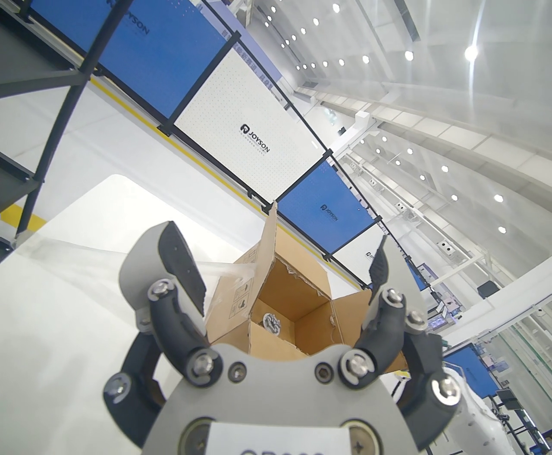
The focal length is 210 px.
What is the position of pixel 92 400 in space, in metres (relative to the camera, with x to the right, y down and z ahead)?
(-0.249, 0.228, 0.244)

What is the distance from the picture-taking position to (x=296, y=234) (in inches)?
124.99

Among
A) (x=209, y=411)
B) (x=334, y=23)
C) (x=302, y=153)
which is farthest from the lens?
(x=334, y=23)

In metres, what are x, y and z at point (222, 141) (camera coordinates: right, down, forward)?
(-0.649, -0.959, 2.261)

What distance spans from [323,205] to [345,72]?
6.288 meters

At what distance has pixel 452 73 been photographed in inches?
172.95

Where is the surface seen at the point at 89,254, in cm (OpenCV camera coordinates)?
(-34.5, 4.8, 35.4)

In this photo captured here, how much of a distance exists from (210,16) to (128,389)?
2551 millimetres

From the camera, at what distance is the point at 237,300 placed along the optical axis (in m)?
0.393

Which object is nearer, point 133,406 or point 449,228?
point 133,406

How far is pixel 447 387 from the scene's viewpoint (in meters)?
0.062

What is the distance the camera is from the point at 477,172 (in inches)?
192.96

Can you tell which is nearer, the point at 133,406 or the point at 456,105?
the point at 133,406

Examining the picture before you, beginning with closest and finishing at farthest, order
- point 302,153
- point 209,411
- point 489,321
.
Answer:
point 209,411 → point 302,153 → point 489,321

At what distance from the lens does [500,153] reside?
430.3 centimetres

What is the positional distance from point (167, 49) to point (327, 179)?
2.134 metres

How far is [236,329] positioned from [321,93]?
820.3 centimetres

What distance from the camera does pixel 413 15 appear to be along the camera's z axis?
401.7 centimetres

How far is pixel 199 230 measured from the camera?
0.622 meters

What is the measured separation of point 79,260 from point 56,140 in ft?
1.300

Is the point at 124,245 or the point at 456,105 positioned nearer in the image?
the point at 124,245

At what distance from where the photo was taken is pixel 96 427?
0.230 metres

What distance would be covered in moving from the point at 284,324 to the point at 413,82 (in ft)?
23.893
